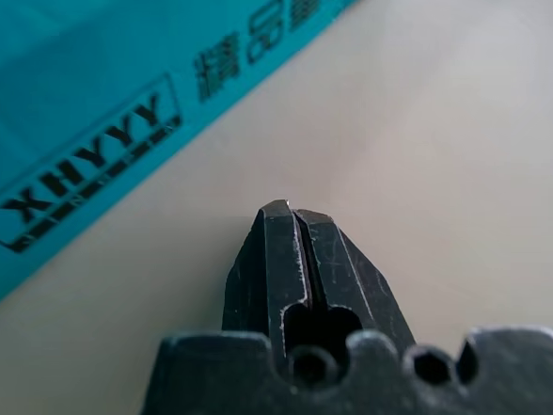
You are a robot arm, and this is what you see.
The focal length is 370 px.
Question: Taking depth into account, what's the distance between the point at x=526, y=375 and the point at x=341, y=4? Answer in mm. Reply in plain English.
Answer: About 145 mm apart.

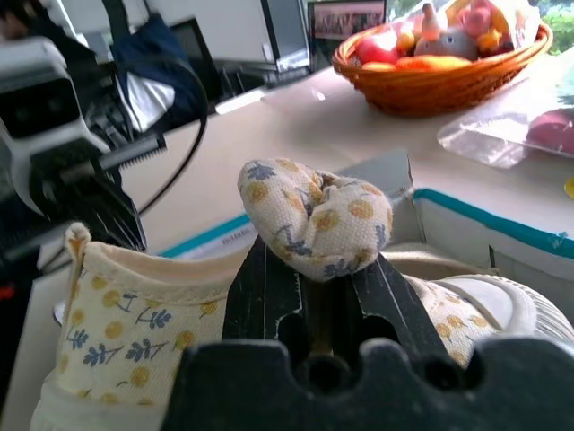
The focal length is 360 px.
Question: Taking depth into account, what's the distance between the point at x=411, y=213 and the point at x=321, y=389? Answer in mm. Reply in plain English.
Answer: About 208 mm apart.

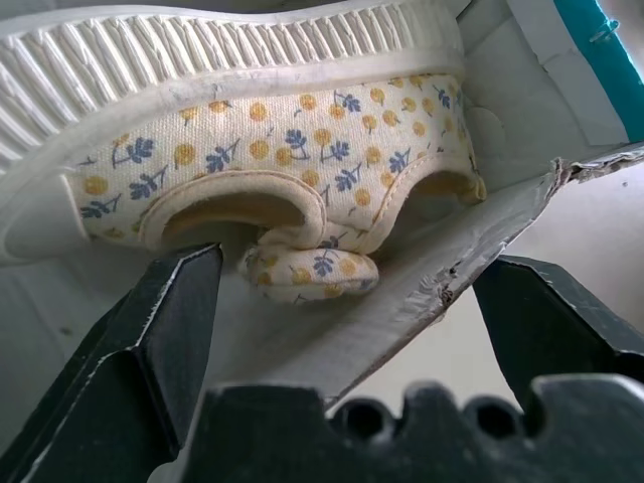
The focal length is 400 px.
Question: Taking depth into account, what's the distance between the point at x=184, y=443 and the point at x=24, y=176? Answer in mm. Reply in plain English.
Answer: About 61 mm apart.

